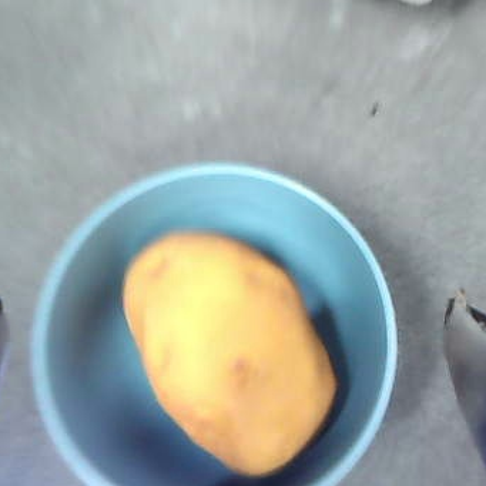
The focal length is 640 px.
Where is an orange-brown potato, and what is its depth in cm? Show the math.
Pixel: (230, 351)
Edges: (175, 233), (284, 466)
Apparent size = √((284 − 175)² + (466 − 233)²) = 257 px
Physical size ≈ 9.1 cm
Depth = focal length × physical size / apparent size = 640 × 9.1 / 257 = 22.7 cm
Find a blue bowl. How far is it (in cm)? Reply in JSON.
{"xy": [80, 344], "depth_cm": 23.7}
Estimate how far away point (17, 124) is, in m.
0.319
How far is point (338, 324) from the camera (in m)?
0.251
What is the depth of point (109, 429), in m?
0.228
